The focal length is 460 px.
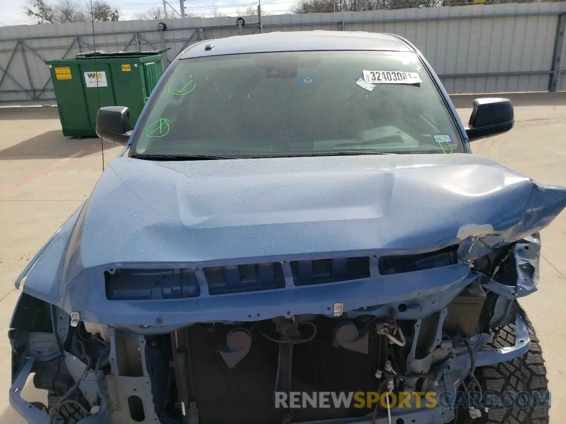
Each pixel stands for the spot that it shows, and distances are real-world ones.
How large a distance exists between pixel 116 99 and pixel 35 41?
23.0 feet

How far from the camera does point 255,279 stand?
1.62m

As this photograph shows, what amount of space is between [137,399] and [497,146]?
26.8ft

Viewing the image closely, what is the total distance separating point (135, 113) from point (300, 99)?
868 cm

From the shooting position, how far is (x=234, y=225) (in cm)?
161

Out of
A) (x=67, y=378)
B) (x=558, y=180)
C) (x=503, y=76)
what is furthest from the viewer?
(x=503, y=76)

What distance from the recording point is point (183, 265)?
4.96 ft

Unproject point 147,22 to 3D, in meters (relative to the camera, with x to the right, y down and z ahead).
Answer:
(-4.32, -6.03, 14.62)

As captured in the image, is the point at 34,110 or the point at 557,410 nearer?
the point at 557,410

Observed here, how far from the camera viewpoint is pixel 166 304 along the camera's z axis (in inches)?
60.4

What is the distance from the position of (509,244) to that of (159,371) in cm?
156

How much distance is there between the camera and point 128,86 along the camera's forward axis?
33.4ft

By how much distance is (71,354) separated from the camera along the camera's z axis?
1.81 metres

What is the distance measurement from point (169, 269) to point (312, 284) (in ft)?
1.64

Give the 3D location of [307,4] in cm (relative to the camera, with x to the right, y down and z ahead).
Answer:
(169, -1454, 3206)

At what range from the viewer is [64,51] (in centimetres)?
1502

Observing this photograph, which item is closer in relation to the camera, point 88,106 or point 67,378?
point 67,378

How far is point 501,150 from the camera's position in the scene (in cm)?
806

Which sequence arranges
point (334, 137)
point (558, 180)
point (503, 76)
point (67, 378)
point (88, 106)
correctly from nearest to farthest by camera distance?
1. point (67, 378)
2. point (334, 137)
3. point (558, 180)
4. point (88, 106)
5. point (503, 76)

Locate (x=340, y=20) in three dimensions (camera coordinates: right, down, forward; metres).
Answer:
(1.77, -5.91, 14.17)

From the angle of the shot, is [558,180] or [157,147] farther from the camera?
[558,180]

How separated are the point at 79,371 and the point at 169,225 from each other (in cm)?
70

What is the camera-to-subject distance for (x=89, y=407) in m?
1.83
